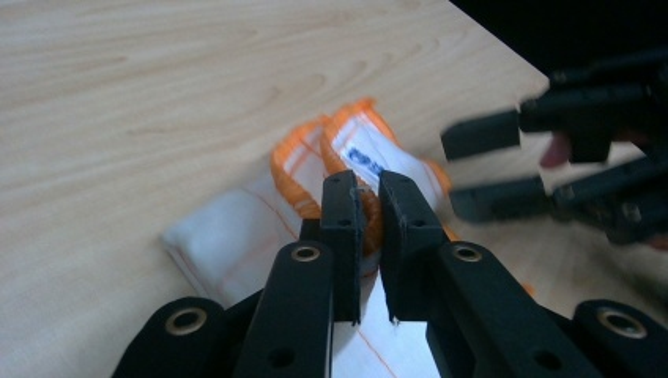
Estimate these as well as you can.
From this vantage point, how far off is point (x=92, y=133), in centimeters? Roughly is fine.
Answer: ~18 centimeters.
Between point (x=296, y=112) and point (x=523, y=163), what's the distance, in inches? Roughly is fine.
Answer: ~8 inches.
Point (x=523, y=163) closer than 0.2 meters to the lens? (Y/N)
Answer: N.
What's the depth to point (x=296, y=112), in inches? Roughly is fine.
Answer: ~9 inches.
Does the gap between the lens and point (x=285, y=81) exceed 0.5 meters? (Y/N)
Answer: N.
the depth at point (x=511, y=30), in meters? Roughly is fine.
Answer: ~0.49 meters.
